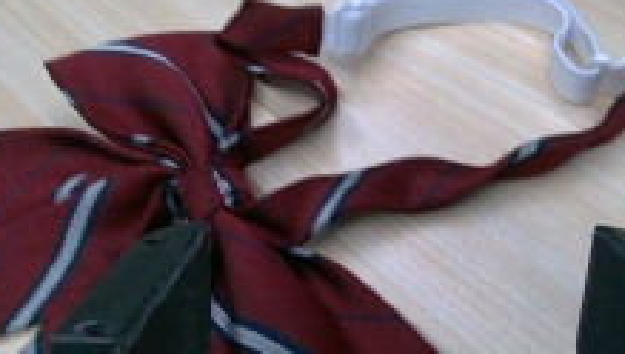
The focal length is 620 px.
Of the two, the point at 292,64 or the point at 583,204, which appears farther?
the point at 292,64

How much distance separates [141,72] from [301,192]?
0.197ft

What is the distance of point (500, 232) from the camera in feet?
0.489

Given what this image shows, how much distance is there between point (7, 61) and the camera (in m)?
0.208

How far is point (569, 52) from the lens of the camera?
180 mm

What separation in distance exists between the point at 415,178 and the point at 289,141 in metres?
0.038

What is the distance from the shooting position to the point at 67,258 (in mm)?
157

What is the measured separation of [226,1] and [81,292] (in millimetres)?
109

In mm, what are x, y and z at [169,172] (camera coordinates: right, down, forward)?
(-36, -1, 161)

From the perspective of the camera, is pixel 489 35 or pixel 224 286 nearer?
pixel 224 286

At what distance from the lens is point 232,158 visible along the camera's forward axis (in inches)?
6.50

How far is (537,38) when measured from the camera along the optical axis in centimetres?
18.6

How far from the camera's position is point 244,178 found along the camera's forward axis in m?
0.159

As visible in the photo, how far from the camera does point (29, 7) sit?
0.731ft

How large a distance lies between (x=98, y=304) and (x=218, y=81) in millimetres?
119

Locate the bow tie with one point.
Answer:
[121, 218]

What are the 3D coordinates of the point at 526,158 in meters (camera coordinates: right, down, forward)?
(0.052, -0.004, 0.151)

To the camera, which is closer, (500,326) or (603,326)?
(603,326)
